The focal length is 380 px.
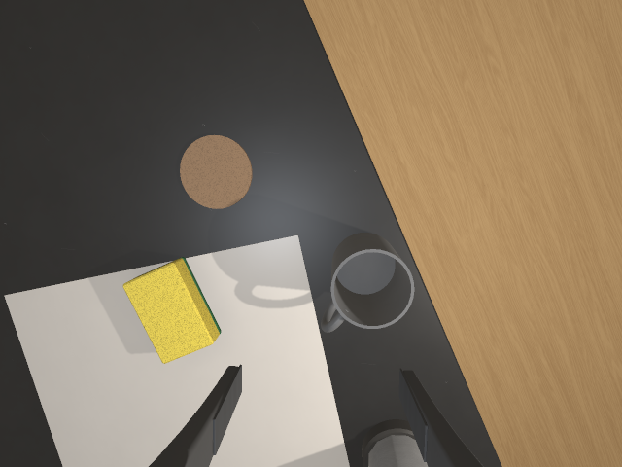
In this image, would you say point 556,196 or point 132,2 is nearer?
point 132,2

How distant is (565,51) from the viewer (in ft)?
3.66

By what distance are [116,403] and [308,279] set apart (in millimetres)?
315

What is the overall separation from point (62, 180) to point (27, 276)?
0.14 meters

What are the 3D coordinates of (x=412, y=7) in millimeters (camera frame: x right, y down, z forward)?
(299, -664, 1123)

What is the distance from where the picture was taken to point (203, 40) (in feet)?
1.44

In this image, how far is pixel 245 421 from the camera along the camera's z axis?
50.9cm

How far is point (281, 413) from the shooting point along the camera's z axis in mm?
504

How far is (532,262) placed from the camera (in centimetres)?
121.7

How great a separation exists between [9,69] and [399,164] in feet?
3.21

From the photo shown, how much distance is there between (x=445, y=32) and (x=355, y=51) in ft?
0.88

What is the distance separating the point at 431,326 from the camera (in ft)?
1.55

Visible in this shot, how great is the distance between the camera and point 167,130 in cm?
45.6

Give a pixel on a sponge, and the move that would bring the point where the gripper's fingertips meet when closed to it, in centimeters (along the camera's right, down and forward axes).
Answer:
(173, 310), offset (-16.7, 3.2, 29.9)

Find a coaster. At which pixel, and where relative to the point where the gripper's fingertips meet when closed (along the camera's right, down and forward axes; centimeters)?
[216,171], offset (-11.7, -13.3, 30.2)

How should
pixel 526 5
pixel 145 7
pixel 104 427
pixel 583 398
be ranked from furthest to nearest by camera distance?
pixel 583 398 → pixel 526 5 → pixel 104 427 → pixel 145 7

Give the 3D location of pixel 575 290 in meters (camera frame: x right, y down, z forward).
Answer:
(0.847, 0.182, 1.222)

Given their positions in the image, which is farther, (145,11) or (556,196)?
(556,196)

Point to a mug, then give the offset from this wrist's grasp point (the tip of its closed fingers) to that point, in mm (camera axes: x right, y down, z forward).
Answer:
(367,284), offset (66, 3, 312)

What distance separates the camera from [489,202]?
1.20 metres
